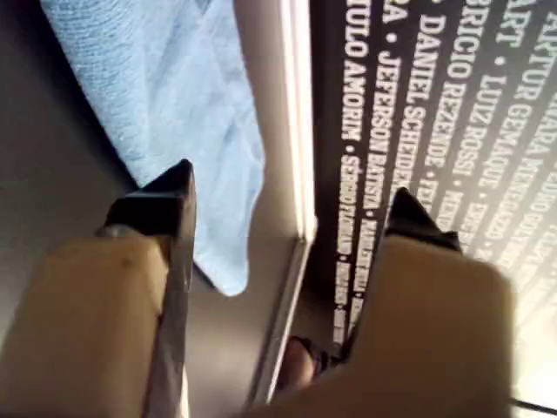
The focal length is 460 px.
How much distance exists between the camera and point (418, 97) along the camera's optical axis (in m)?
0.629

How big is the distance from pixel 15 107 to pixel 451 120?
0.609 m

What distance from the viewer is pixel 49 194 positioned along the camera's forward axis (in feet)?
0.622

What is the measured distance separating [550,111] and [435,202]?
245 millimetres

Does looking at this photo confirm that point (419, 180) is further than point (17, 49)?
Yes

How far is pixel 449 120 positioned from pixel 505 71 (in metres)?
0.100

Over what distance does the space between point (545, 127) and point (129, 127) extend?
0.611 m

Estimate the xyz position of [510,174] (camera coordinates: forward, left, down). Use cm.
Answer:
(69.5, -38.6, -6.3)

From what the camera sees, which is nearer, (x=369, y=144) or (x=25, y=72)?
(x=25, y=72)

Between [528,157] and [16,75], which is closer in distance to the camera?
[16,75]

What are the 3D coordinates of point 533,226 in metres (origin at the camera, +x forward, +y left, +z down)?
(0.773, -0.468, 0.018)

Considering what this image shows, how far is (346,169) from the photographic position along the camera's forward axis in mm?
792

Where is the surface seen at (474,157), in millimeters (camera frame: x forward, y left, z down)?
(687, -327, -89)

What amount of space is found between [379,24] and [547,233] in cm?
48.7

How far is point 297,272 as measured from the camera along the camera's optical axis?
80.0 cm

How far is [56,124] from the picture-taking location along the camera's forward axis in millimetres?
185

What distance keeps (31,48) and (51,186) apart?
55 millimetres

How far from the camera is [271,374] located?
689mm

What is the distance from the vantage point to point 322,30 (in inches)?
23.00

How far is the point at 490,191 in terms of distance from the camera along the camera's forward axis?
735mm

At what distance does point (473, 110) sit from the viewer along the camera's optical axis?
2.039 feet
